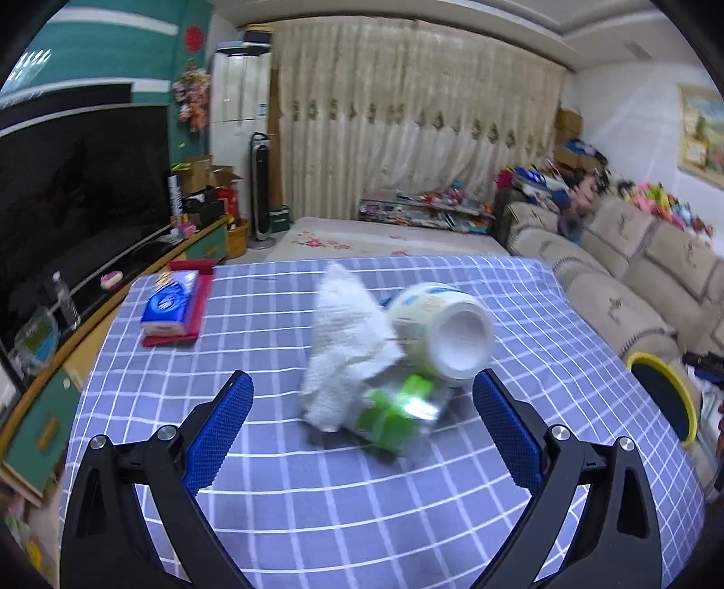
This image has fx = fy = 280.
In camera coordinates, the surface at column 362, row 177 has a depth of 255.5 centimeters.
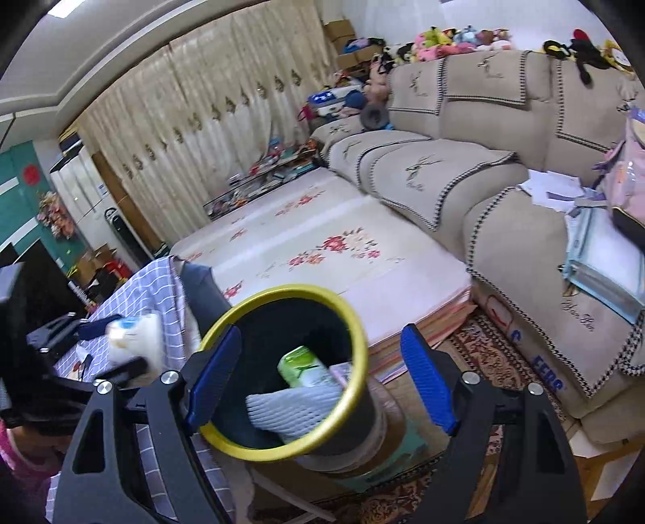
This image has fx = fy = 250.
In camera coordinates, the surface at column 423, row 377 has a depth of 8.4 centimeters.
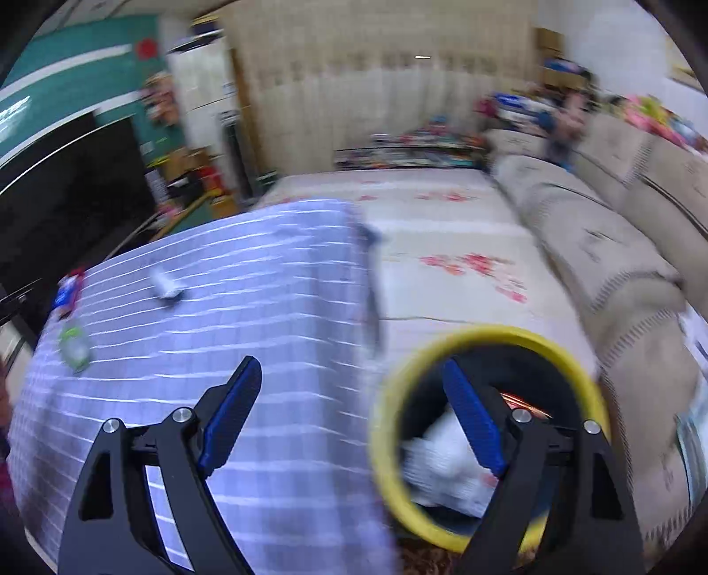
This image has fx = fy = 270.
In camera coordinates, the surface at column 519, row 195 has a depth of 123.3 centimeters.
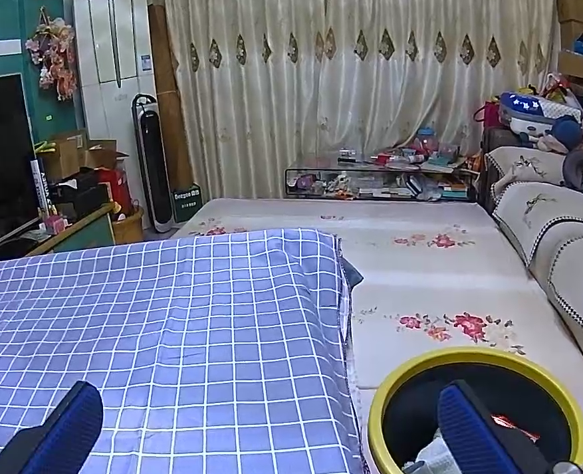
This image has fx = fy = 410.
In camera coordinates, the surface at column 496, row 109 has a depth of 231.2 centimeters.
